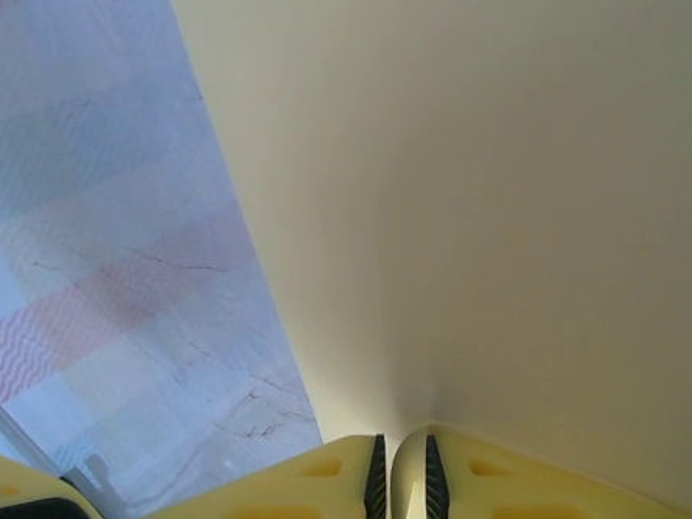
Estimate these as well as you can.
- Next, the distance between point (422, 213) and point (316, 39). Measure in centimeters. Leave out the unit.
= 2.4
- What distance separates point (422, 213) from the camera? Measure in centimeters. Leave out the unit.
= 7.2
- I want to know how far point (336, 350) is from the camera. Measure in centimeters. Leave out the unit.
= 10.0
